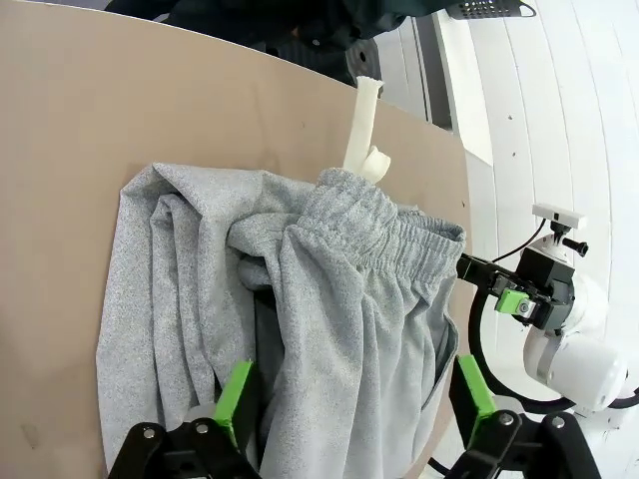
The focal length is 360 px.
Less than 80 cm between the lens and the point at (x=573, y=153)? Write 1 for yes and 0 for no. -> 0
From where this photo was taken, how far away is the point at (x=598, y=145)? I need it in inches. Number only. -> 47.9
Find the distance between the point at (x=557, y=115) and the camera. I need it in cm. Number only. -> 128.1
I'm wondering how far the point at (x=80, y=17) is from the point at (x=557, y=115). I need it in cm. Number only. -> 171.3
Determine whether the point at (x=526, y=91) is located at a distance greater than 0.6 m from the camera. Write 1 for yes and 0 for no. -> 1
